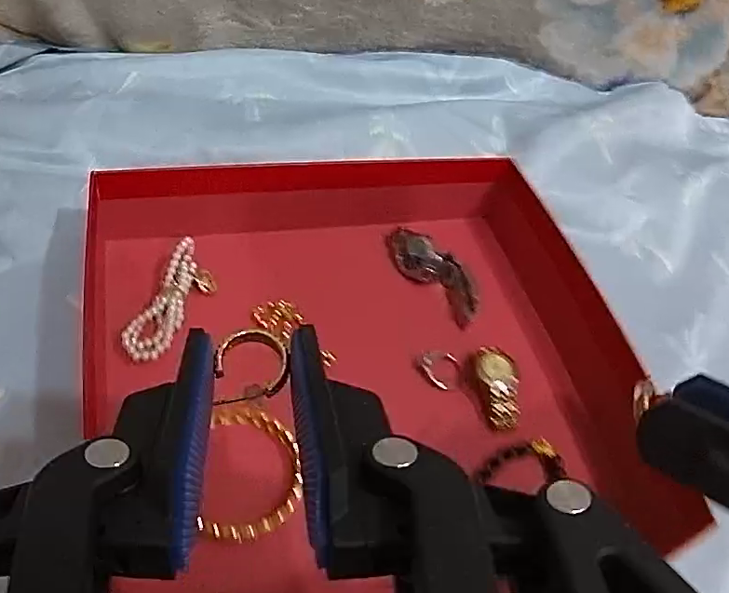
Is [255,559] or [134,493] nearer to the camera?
[134,493]

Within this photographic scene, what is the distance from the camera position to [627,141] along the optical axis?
0.412m

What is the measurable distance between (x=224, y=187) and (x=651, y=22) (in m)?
0.385

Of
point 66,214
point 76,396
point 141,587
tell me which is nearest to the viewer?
point 141,587

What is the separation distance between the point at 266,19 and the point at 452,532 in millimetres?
395

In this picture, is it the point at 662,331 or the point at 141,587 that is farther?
the point at 662,331

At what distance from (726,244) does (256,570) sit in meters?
0.404

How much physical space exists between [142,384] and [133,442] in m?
0.171

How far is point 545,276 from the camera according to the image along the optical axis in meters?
0.318

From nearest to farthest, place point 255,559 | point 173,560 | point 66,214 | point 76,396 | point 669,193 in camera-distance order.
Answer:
point 173,560 < point 255,559 < point 76,396 < point 66,214 < point 669,193

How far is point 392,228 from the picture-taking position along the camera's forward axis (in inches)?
13.40

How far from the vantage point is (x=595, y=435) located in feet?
0.933

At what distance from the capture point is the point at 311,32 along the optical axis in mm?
397

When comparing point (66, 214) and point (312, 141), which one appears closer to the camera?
point (66, 214)

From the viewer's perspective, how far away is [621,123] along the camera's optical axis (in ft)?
1.361

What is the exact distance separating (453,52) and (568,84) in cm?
10.8

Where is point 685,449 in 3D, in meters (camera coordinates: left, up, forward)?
(-0.082, -0.041, 0.125)

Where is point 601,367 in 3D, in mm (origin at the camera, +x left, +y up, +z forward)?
(-124, -40, 280)

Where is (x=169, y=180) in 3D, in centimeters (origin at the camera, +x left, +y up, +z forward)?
(9.6, 5.7, 26.7)

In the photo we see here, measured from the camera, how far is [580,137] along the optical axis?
15.33 inches

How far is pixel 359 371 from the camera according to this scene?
0.912 feet

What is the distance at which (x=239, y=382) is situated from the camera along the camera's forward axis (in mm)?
256

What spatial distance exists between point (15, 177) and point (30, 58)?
5.61 inches
